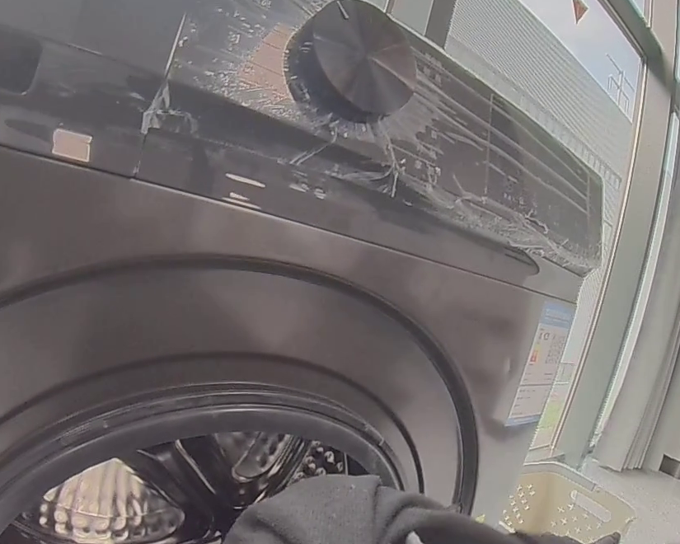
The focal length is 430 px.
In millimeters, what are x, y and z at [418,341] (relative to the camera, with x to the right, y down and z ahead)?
(49, 43, 262)

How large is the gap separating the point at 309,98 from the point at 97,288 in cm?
12.2

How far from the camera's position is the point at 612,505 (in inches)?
29.24

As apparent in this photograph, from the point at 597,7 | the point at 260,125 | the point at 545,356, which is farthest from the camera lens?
the point at 597,7

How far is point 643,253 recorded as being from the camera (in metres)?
1.696

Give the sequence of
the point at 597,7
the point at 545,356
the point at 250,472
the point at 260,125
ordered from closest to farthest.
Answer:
the point at 260,125
the point at 545,356
the point at 250,472
the point at 597,7

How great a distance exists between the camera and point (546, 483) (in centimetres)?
88.0

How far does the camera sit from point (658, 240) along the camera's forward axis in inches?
70.12

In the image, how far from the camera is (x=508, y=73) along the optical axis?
1173 mm

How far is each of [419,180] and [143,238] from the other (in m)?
0.137

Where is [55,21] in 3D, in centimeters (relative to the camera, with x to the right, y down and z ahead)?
(-10.1, -8.9, 12.1)

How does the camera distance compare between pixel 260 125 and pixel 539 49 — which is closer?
pixel 260 125

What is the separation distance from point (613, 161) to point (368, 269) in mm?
1906

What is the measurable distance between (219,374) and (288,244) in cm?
7.3

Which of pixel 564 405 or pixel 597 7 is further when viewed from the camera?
pixel 564 405

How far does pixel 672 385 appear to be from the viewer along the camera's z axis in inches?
70.54

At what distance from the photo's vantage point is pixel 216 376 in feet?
0.666

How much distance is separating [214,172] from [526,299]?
24.7 cm

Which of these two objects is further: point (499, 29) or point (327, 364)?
point (499, 29)

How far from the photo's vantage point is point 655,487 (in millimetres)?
1578

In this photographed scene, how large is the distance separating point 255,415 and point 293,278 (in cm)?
7.3

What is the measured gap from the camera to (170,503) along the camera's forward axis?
510 millimetres

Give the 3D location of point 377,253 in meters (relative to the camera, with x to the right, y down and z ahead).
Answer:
(0.020, -0.010, 0.224)
